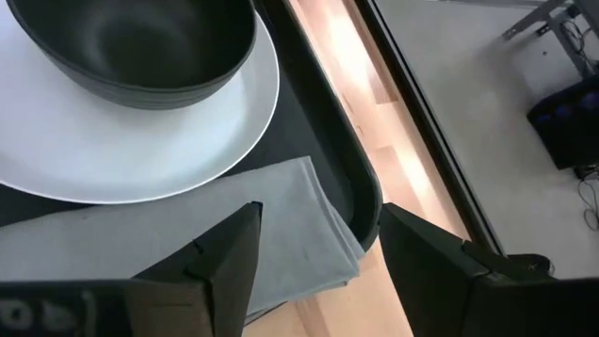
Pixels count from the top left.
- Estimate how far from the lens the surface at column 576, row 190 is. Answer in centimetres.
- Roughly 219.4 cm.
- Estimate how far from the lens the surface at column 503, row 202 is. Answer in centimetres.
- Roughly 184.7 cm.
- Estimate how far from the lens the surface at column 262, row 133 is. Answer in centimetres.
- Roughly 27.1 cm.
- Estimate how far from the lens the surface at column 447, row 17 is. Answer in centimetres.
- Roughly 228.6 cm.
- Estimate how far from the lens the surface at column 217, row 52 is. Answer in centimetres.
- Roughly 25.5 cm.
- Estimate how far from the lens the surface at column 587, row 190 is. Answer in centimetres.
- Roughly 224.6 cm.
